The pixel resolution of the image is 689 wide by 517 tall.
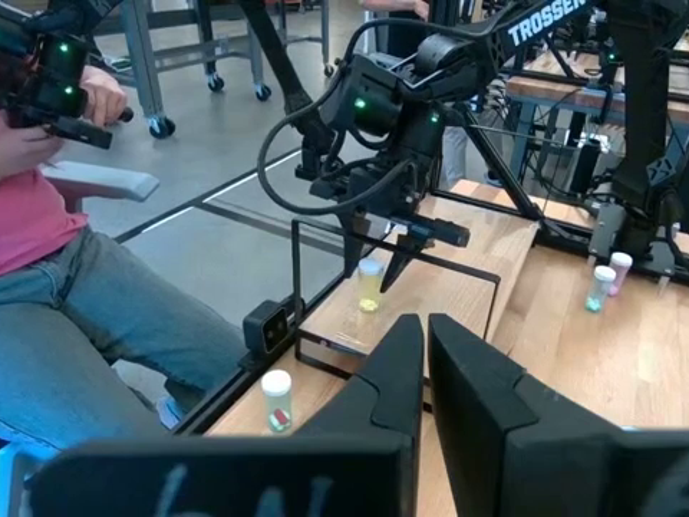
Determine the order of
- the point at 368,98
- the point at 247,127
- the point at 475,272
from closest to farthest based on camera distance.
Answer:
the point at 475,272, the point at 368,98, the point at 247,127

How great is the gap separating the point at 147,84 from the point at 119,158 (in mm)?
613

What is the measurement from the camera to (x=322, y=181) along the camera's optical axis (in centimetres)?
52.8

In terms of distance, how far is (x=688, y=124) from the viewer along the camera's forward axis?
1519 mm

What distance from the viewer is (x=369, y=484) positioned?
34mm

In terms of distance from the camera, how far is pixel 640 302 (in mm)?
631

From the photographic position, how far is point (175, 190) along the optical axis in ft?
9.869

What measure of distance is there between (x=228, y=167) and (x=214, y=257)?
1.148 m

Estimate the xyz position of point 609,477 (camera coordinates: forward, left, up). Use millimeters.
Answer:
(40, -24, -20)

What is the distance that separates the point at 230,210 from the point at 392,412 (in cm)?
285.4

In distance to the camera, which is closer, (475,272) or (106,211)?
(475,272)

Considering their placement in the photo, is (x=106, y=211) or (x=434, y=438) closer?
(x=434, y=438)

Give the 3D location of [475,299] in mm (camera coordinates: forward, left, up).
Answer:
(568, -166, -51)

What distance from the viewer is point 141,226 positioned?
263.2cm

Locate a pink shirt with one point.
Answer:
(15, 187)

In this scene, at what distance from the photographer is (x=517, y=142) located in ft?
8.177

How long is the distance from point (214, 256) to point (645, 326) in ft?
6.904

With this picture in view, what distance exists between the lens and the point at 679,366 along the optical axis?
20.65 inches
